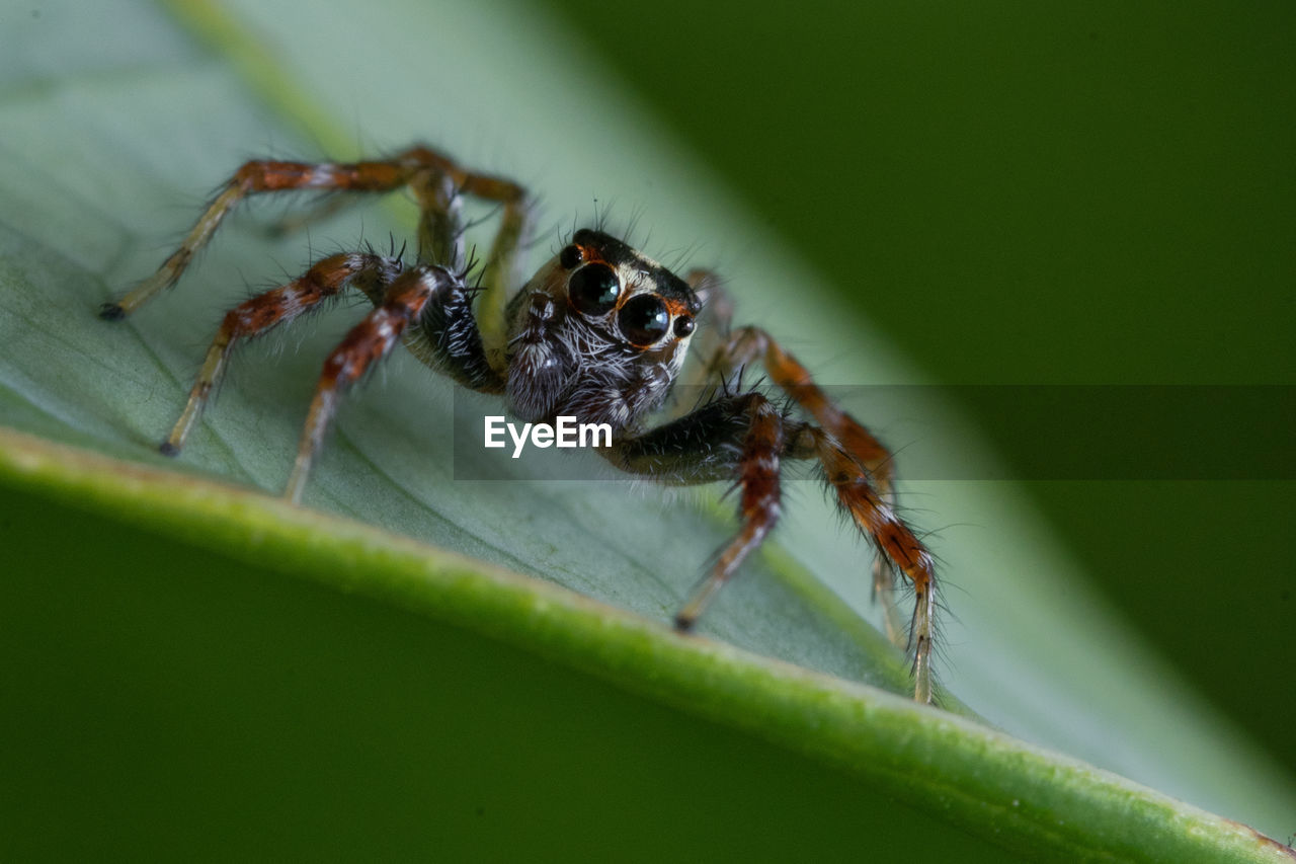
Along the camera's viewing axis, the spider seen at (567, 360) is 3 cm out.
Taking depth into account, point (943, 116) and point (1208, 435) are 1 cm apart.
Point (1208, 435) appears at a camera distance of 4 cm.
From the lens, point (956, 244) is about 4 cm away.
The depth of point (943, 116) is 4 cm.
